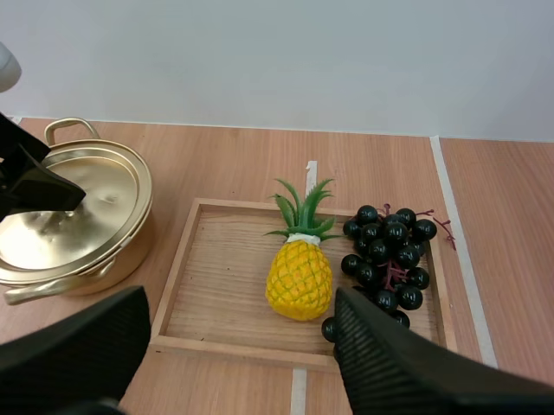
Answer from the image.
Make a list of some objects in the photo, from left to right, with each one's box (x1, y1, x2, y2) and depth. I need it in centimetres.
1. gold metal pot: [0, 118, 153, 304]; 28.7 cm
2. wooden tray: [151, 199, 456, 371]; 32.0 cm
3. yellow toy pineapple: [266, 179, 340, 321]; 27.0 cm
4. black grape bunch: [322, 204, 455, 342]; 30.0 cm

